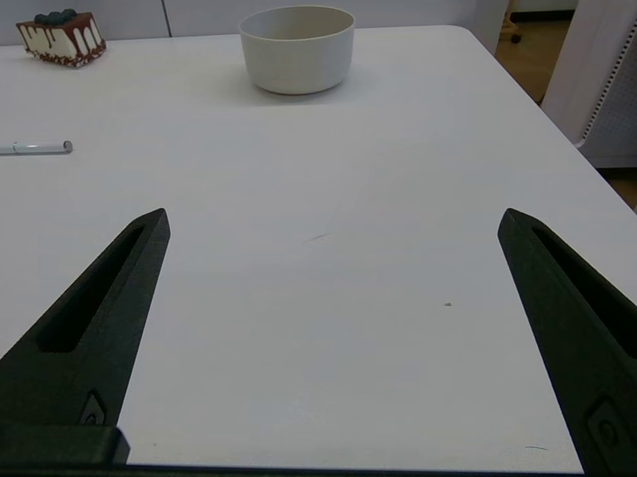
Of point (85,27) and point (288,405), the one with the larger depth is point (85,27).
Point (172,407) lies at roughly 186 mm from the camera.
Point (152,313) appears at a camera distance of 227 mm.
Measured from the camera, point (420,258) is 259 mm away.
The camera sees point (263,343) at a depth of 212 mm.
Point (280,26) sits 477 mm from the camera.
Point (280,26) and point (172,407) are 425 mm apart.
